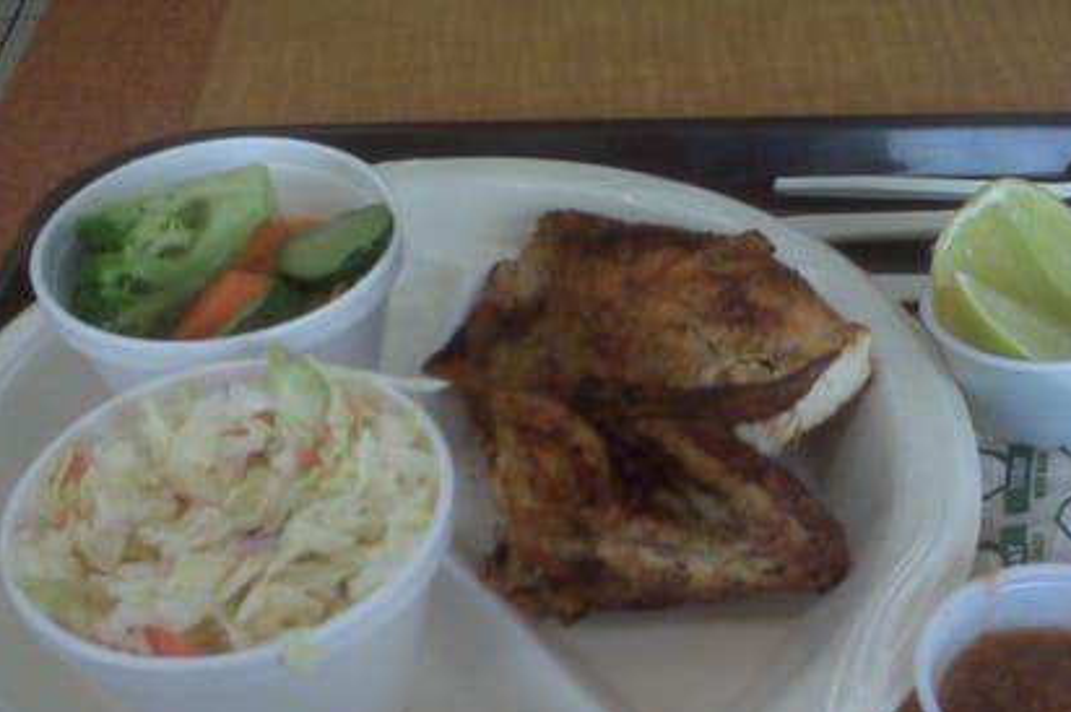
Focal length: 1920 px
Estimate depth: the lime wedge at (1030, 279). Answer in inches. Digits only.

20.1

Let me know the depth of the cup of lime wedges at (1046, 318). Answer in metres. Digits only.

0.508

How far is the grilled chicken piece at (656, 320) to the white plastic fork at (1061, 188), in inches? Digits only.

6.6

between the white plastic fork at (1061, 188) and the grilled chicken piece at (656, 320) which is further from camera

white plastic fork

